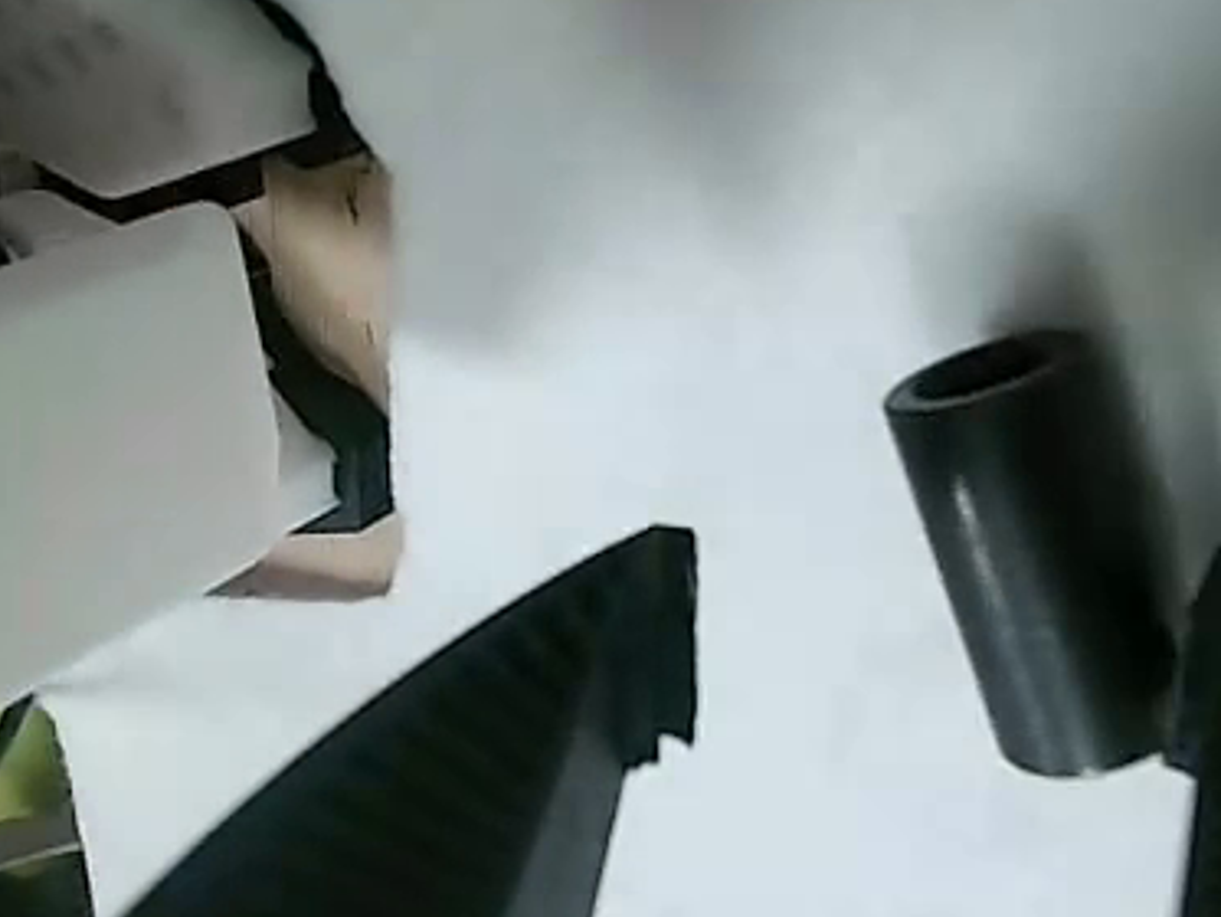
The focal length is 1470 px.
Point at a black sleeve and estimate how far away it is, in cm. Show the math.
Pixel: (1032, 551)
Opposite edges: (985, 346), (1128, 764)
Size in the image = √((1128 − 985)² + (764 − 346)²) = 442 px
Actual size ≈ 3.9 cm
Depth = focal length × actual size / size in the image = 1470 × 3.9 / 442 = 13.0 cm
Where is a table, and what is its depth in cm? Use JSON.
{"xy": [820, 895], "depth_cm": 17.7}
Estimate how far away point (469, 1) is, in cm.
15.6
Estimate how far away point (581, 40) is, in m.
0.149
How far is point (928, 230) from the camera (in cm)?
13.2
